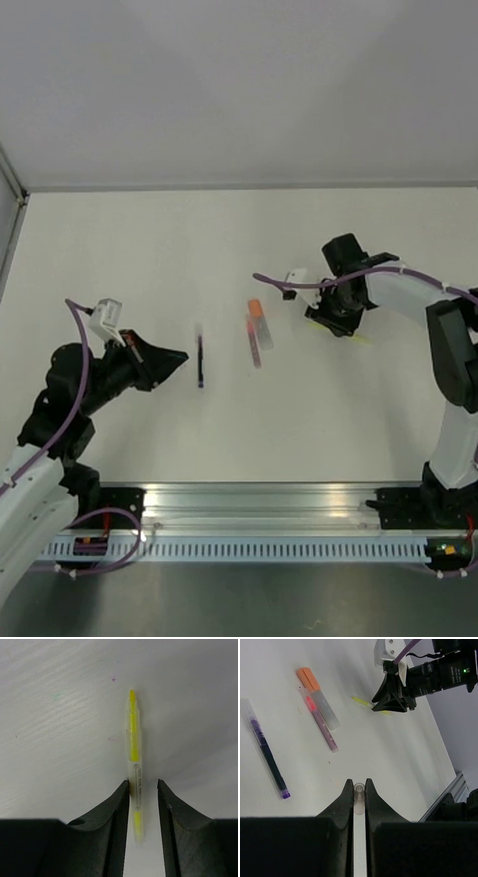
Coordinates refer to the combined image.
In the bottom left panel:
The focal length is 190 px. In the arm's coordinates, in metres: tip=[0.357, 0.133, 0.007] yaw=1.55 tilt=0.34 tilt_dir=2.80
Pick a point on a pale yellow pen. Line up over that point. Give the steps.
Pale yellow pen: at (134, 743)
Where the gripper would land: (142, 783)
Gap right in the picture ≈ -0.005 m
Gap up in the picture ≈ 0.036 m
Picture right, in the arm's axes = (cos(yaw), sin(yaw)) = (cos(1.55), sin(1.55)) = (0.021, 1.000)
Picture up, in the arm's axes = (-sin(yaw), cos(yaw)) = (-1.000, 0.021)
Move = gap right * picture right + gap up * picture up = -0.005 * (0.021, 1.000) + 0.036 * (-1.000, 0.021) = (-0.036, -0.004) m
Goal = tip + move = (0.357, 0.133) + (-0.036, -0.004) = (0.321, 0.129) m
Distance to move = sqrt((-0.036)^2 + (-0.004)^2) = 0.036 m
Lined up already (within 0.02 m)? 0.036 >= 0.02, so no
